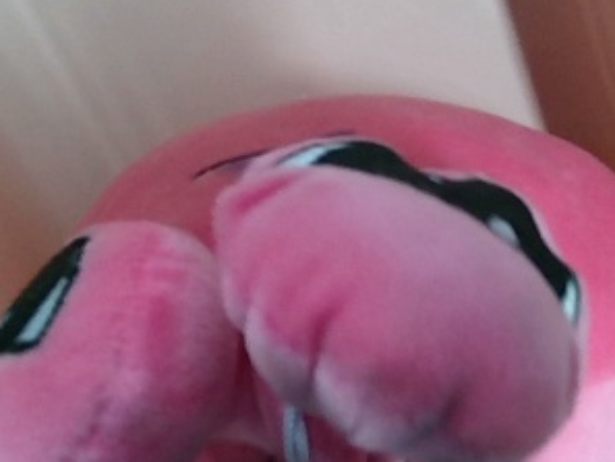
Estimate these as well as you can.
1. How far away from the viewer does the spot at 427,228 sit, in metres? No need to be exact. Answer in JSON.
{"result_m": 0.11}
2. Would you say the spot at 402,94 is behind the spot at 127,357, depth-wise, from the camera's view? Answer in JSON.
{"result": true}
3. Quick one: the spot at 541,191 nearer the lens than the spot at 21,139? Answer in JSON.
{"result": true}
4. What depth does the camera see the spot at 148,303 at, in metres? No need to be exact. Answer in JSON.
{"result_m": 0.12}
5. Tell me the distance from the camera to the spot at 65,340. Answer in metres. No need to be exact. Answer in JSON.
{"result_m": 0.12}
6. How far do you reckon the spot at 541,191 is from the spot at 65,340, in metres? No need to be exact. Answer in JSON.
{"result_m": 0.10}
